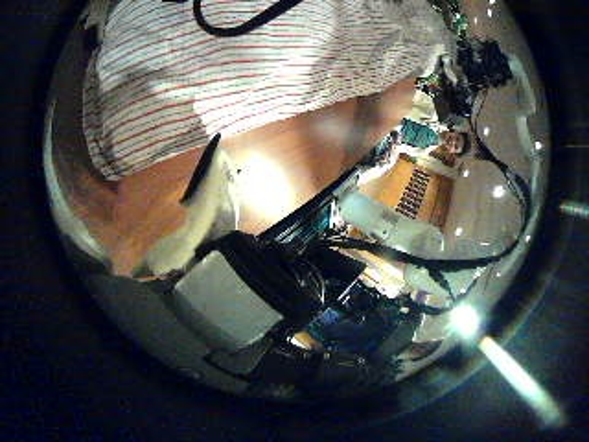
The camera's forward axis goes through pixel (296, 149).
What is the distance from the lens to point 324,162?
6.68 inches

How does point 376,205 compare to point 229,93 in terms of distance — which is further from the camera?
point 376,205

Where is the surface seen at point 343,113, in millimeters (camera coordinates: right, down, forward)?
(57, -44, 163)

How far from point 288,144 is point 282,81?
0.053m

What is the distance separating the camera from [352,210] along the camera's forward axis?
34.0 cm

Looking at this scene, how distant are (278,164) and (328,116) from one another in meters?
0.074

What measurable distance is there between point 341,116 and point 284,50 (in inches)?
4.23

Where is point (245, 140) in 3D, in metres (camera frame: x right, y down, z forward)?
(-0.036, -0.006, 0.095)

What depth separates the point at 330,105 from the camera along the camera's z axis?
143 mm

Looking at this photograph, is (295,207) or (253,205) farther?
(295,207)

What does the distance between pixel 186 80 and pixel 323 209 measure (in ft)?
1.160

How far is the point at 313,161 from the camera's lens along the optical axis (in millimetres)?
154

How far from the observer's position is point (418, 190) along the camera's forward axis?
398.5 cm

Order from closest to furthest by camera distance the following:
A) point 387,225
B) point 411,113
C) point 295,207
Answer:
1. point 295,207
2. point 387,225
3. point 411,113

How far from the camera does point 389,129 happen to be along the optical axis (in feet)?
1.101

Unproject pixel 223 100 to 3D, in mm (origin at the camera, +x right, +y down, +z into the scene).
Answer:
(-41, -27, 69)

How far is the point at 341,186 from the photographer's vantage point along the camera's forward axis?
0.348 metres

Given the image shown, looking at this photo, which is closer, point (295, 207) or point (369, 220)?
point (295, 207)

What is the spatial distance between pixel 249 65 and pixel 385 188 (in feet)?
19.074

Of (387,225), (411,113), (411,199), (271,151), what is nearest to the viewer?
(271,151)

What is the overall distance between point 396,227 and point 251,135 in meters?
0.367

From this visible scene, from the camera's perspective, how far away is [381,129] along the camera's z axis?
0.947ft

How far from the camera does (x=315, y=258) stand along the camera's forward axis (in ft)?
1.235
